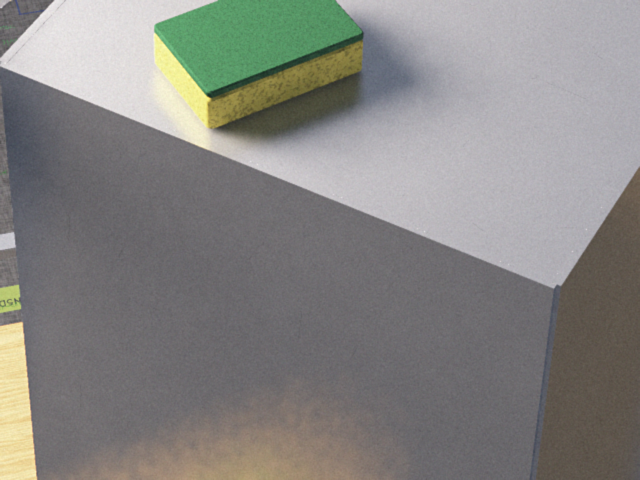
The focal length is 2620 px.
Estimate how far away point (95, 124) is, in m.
1.65
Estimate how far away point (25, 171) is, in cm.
172.1
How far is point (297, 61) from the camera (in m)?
1.62
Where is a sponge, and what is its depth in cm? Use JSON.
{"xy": [255, 53], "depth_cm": 162.6}
